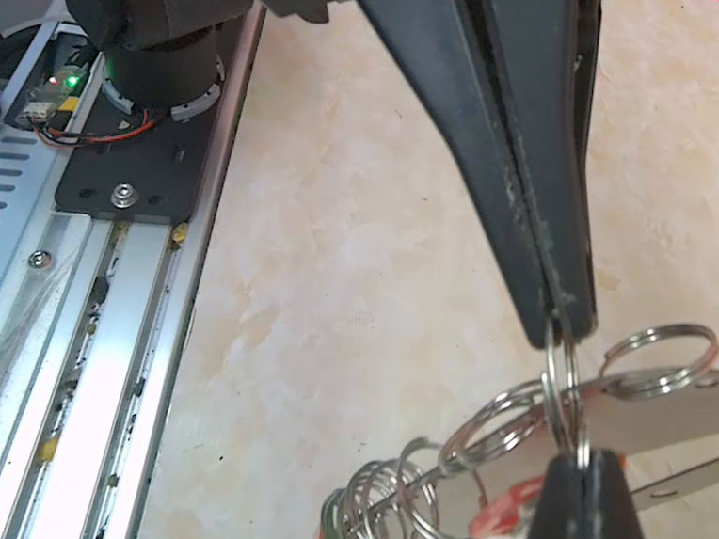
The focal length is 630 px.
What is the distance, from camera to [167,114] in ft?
1.558

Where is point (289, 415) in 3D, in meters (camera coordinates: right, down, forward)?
(-0.031, 0.072, 0.410)

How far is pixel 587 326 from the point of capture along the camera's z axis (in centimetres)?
9.9

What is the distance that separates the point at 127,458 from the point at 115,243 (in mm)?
118

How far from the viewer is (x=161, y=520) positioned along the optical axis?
1.266ft

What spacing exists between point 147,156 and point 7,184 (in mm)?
69

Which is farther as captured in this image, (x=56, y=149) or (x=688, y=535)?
(x=56, y=149)

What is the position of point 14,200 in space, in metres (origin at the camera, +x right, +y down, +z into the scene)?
(-0.186, -0.045, 0.453)

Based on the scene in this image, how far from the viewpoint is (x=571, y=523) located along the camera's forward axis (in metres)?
0.080

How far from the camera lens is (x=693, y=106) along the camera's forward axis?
55.5 cm

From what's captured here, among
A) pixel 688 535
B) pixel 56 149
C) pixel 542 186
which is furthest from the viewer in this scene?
pixel 56 149

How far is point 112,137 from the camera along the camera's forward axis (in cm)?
46.3

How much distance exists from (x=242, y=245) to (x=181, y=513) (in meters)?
0.140

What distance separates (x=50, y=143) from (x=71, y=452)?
17.8cm

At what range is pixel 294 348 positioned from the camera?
42.6 cm

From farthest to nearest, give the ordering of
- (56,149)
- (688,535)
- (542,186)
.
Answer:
(56,149) > (688,535) > (542,186)

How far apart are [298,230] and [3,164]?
0.550 feet

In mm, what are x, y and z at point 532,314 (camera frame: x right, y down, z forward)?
(27, 7, 100)

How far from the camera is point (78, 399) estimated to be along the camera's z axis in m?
0.410

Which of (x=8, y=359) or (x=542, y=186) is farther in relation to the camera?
(x=8, y=359)

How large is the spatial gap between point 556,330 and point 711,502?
0.381m

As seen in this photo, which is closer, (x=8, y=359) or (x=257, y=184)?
(x=8, y=359)

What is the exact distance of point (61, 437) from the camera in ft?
1.322
